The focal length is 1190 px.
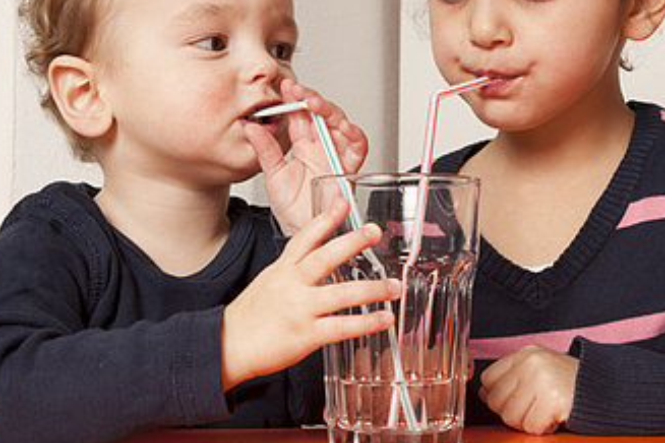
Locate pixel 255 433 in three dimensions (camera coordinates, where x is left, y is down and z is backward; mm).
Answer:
(52, 145, -824)

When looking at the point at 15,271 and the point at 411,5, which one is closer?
the point at 15,271

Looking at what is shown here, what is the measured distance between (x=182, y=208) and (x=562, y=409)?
47cm

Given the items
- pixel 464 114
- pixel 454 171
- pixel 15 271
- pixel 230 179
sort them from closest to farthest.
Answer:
pixel 15 271
pixel 230 179
pixel 454 171
pixel 464 114

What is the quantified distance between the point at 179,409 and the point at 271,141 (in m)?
0.37

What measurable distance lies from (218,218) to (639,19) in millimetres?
504

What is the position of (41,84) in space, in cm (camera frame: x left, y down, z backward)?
(35, -16, -144)

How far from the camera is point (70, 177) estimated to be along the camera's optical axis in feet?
4.89

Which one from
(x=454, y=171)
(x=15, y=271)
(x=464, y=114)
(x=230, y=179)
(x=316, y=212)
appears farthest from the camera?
(x=464, y=114)

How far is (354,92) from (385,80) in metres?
0.15

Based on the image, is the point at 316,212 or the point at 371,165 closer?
the point at 316,212

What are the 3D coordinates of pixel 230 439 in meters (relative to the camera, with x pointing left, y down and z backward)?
(0.07, 0.14, -0.79)

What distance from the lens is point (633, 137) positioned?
126cm

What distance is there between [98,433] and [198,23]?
0.45 metres

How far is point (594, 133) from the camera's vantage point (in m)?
1.30

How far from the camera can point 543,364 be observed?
0.88 meters

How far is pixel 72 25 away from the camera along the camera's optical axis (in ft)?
3.88

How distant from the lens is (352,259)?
0.73 meters

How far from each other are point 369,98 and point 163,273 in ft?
3.49

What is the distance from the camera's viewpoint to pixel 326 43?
195cm

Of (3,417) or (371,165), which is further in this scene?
(371,165)

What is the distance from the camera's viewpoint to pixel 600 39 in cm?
117

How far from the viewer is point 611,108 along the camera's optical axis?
1.31 meters
